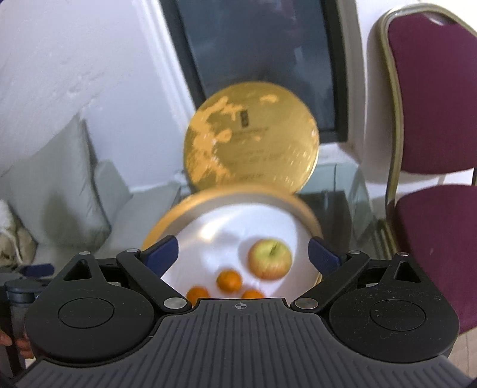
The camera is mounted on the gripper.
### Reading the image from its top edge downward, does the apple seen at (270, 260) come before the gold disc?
No.

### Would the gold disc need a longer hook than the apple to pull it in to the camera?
Yes.

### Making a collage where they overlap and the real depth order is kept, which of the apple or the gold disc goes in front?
The apple.

